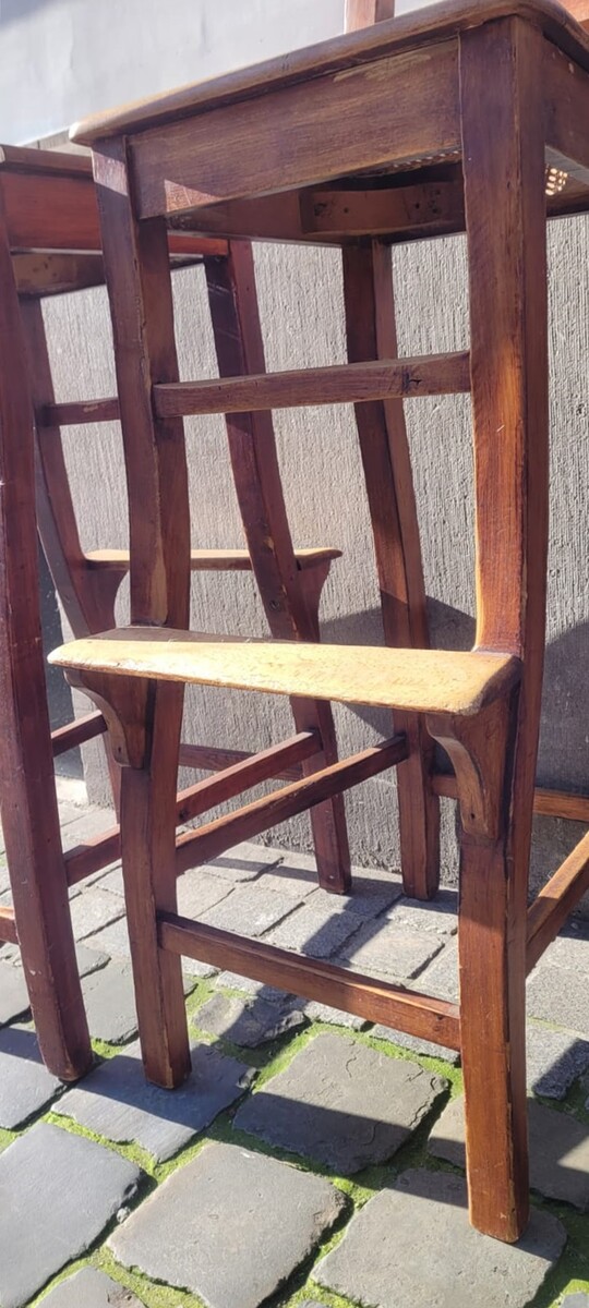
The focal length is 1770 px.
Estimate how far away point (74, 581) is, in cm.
176.4
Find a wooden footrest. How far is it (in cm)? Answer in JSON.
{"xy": [301, 669], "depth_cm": 115.8}
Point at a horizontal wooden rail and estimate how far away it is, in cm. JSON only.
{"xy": [319, 386], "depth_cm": 123.7}
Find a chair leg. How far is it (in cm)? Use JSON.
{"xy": [395, 549], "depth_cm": 168.4}
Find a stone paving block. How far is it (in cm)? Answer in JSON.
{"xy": [340, 1103], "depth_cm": 142.5}
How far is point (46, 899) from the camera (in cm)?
145.7
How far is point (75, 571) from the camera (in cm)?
176.2
